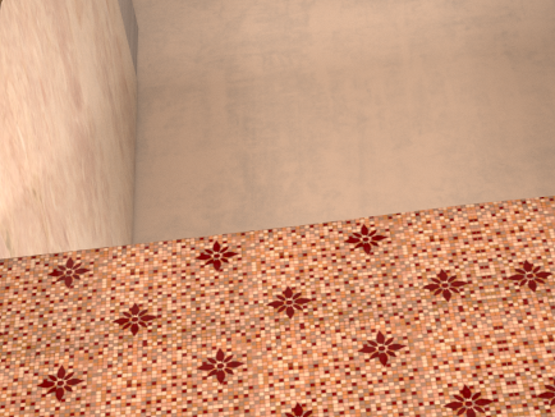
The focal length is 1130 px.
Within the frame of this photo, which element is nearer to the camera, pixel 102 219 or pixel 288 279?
pixel 288 279

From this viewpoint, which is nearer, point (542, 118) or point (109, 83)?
point (109, 83)

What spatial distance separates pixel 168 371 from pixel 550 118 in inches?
240

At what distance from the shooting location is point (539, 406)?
12.0 feet

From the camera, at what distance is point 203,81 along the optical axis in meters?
10.1

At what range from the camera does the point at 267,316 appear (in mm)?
4059

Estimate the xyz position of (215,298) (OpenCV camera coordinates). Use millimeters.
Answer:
(-228, 330, 4149)

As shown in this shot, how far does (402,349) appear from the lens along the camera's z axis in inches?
153

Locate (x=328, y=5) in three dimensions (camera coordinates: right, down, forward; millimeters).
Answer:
(464, -1818, 10743)

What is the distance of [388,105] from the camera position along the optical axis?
379 inches

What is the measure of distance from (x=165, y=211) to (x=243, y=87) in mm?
1590

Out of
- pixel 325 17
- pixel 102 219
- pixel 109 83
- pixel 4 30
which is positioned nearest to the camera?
pixel 4 30

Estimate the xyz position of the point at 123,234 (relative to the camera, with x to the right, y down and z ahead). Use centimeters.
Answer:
(-113, 20, 835)

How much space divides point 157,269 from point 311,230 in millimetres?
603

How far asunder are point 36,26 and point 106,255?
2.44m

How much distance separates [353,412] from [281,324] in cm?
48

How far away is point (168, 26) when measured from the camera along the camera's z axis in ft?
35.3

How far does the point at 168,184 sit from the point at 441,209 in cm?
504

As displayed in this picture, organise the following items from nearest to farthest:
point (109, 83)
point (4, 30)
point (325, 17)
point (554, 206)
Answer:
1. point (554, 206)
2. point (4, 30)
3. point (109, 83)
4. point (325, 17)

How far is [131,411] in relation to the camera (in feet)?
12.5

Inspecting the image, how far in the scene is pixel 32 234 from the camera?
565 cm

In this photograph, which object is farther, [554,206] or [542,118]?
[542,118]

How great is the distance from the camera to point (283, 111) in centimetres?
970
